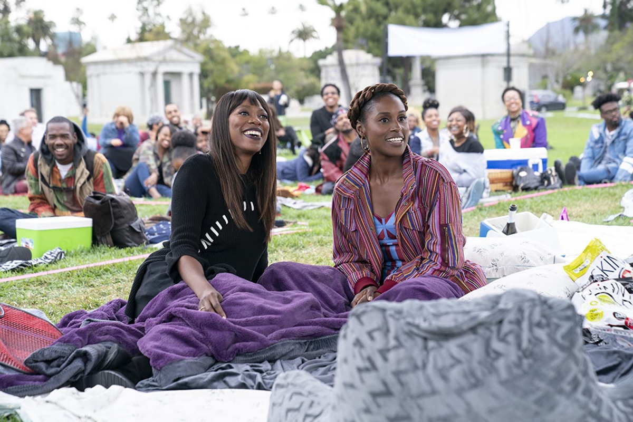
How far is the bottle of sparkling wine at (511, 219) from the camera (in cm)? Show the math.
Edge pixels: (516, 204), (507, 235)
Real span ≈ 23.6 cm
Span in the image = sqrt((516 - 507)^2 + (235 - 204)^2) = 32 px
Focal length ≈ 740 px
Distance from the camera = focal length * real span / span in the image = 740 * 23.6 / 32 = 545.8 cm
